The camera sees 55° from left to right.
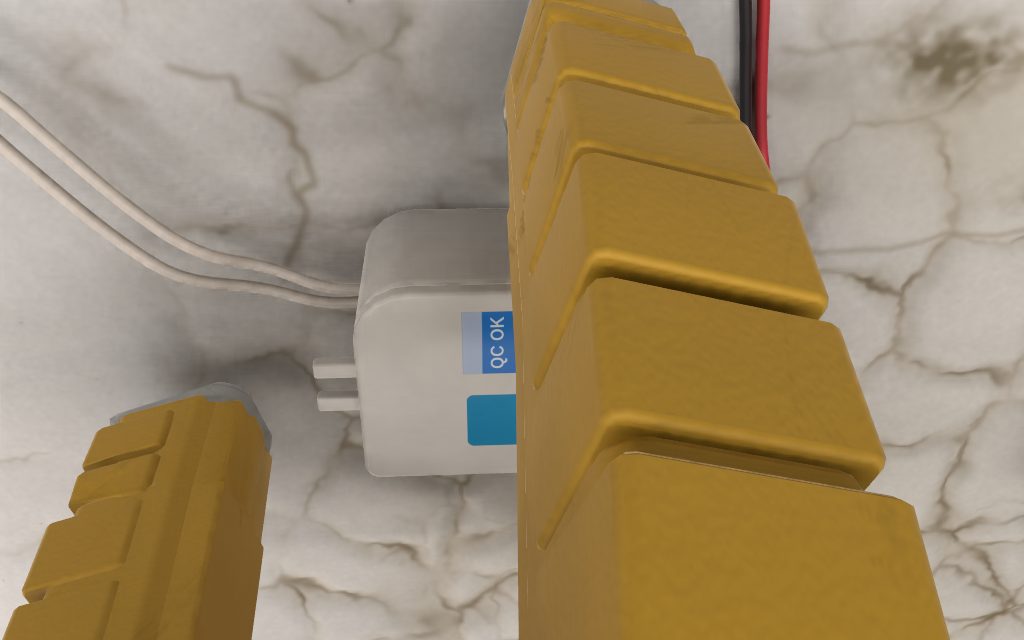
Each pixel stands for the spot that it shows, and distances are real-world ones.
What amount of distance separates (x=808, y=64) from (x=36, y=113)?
106 mm

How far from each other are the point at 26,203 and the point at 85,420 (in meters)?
0.040

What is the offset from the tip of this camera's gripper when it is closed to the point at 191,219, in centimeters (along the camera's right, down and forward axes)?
(-4.3, -2.2, 0.2)

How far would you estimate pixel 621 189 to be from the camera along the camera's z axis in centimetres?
6.7

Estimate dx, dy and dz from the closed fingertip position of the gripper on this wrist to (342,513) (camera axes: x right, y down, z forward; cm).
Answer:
(-2.7, 2.7, 3.5)

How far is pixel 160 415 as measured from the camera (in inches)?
5.45

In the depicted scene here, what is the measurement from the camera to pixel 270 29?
0.128 meters

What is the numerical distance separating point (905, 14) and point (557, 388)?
0.317 ft

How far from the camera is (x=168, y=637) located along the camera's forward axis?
0.105 m

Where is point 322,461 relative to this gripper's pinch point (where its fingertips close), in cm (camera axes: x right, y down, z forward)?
(-2.9, 1.7, 2.9)

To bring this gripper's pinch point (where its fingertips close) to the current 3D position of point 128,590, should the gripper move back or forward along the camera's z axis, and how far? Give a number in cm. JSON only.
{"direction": "back", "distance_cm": 3.0}

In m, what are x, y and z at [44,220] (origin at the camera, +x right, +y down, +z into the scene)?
(-0.067, -0.014, 0.141)

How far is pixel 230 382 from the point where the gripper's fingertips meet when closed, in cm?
4.6

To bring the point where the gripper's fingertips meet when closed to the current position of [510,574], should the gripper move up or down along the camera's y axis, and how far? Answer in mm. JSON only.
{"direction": "down", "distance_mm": 42}

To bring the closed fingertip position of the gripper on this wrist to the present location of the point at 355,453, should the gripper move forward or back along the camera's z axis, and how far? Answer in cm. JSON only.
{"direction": "forward", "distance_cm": 3.0}

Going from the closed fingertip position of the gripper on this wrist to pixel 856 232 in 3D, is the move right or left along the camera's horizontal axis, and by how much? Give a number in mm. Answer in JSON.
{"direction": "right", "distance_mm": 56}

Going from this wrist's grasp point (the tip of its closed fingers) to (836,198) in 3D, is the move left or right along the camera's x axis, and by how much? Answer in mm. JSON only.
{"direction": "right", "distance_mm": 52}

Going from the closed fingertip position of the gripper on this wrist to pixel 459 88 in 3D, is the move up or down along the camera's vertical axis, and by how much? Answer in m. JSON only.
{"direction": "up", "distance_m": 0.039}

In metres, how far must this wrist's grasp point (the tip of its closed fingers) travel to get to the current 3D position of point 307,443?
0.043

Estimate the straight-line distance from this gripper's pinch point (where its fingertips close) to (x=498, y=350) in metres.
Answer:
0.013
